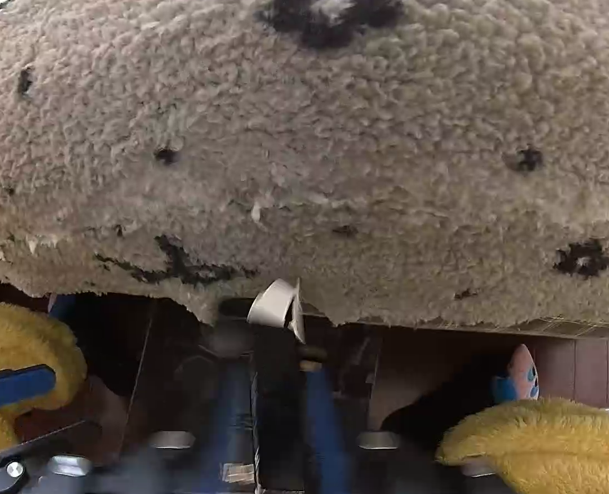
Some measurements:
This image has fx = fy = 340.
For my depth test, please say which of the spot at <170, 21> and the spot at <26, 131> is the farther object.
That's the spot at <26, 131>.
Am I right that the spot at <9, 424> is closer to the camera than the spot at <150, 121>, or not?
nope
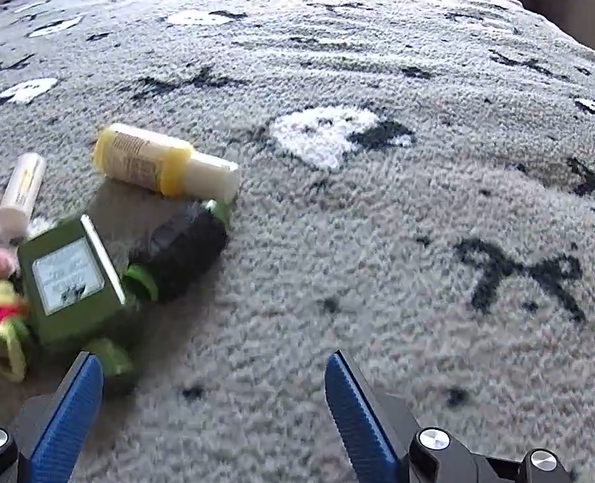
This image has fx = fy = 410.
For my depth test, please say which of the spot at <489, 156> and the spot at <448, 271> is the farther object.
That's the spot at <489, 156>.
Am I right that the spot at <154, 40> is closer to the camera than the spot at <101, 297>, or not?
nope
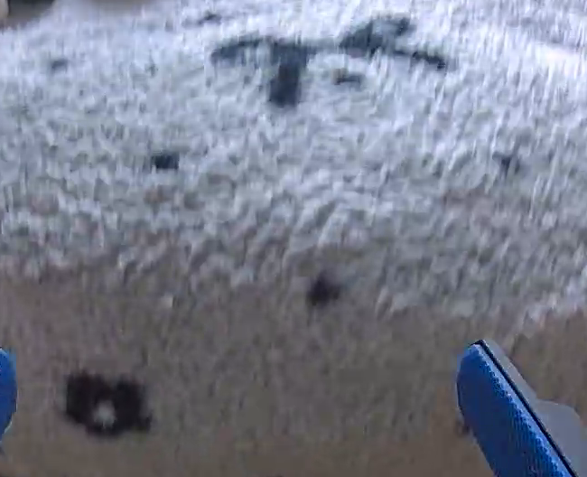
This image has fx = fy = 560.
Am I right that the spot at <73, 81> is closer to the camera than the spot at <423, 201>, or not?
nope
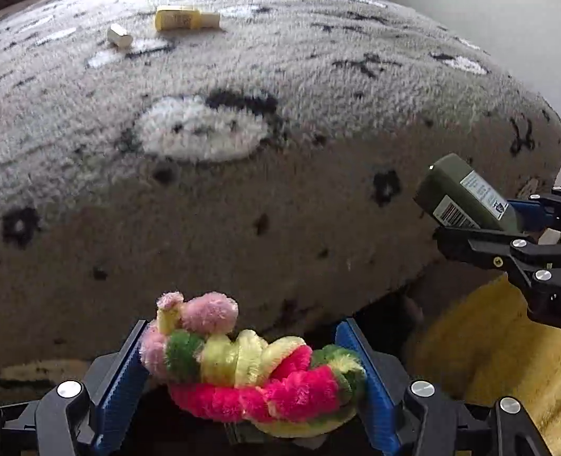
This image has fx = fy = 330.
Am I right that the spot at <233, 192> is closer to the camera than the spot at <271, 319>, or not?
yep
